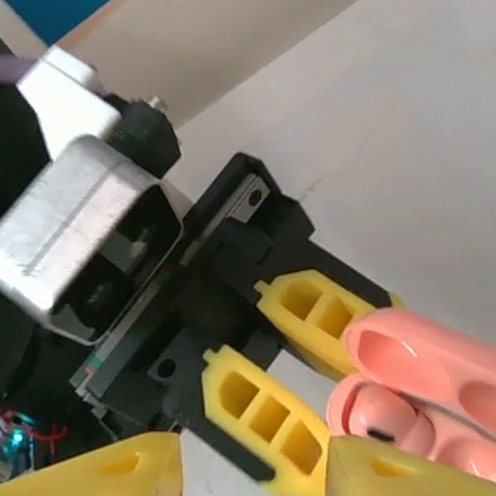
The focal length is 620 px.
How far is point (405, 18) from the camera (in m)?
0.579
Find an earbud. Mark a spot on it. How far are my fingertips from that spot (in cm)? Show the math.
Where the fingertips would meet: pixel (254, 462), depth ≈ 9.4 cm
Earbud: pixel (383, 414), depth ≈ 15.5 cm
Forward = object depth - fingertip depth = 15.5 - 9.4 = 6.1 cm
Right of the fingertips ≈ 3.3 cm
Down from the fingertips ≈ 1.0 cm
Distance = √(forward² + right² + down²) = √(6.1² + 3.3² + 1.0²) = 7.0 cm
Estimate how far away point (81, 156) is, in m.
0.143
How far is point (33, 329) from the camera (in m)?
0.463
